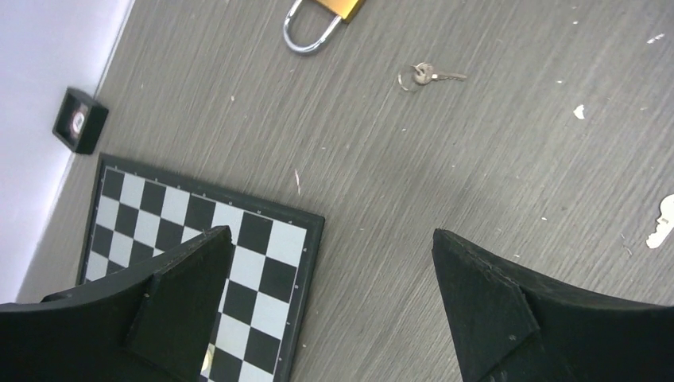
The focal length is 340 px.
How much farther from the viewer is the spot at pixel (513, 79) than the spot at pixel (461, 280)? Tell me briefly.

Looks like 0.157 meters.

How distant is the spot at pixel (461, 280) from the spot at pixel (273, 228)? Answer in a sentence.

It's about 0.235 meters.

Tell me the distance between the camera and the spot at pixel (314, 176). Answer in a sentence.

It's about 0.335 meters away.

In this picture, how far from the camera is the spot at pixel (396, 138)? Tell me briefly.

0.306 meters or so.

